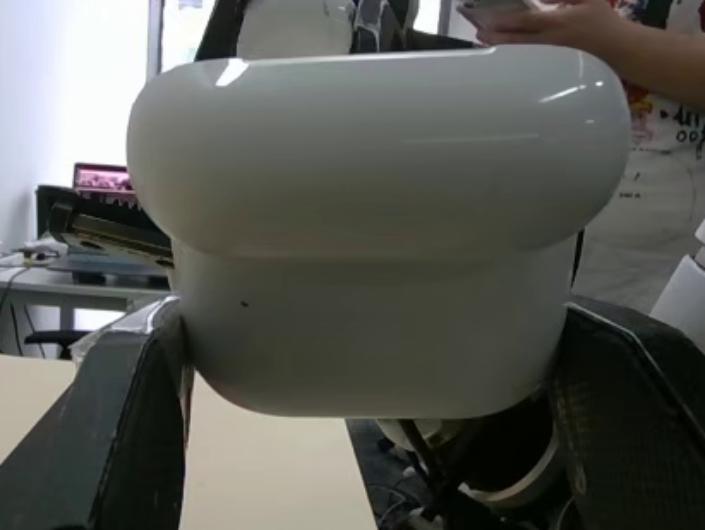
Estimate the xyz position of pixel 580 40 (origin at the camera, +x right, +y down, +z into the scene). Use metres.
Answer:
(0.249, -0.248, 0.775)

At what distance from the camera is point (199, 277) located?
0.279ft

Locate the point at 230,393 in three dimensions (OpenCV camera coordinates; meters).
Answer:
(-0.017, 0.018, 0.094)

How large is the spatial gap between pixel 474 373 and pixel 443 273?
1.5 cm

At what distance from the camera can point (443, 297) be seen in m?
0.08

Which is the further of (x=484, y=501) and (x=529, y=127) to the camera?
(x=484, y=501)

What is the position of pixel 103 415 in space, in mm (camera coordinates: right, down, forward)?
(-25, 15, 66)

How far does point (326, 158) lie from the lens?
72 mm

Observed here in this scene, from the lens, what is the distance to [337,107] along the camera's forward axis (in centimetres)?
7.2

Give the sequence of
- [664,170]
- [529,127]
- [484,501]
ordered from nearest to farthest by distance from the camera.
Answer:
[529,127] < [484,501] < [664,170]

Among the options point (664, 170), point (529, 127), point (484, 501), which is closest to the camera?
point (529, 127)

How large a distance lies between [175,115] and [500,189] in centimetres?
3.6

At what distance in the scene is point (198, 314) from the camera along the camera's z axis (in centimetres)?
8.8

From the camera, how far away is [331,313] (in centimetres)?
8.6

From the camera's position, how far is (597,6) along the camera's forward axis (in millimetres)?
768

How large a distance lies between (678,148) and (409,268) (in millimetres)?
829

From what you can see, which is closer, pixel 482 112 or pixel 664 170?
pixel 482 112

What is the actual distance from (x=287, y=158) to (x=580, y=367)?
0.05 meters

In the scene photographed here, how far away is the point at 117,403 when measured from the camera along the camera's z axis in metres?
0.07

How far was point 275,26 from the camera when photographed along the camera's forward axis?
0.14m
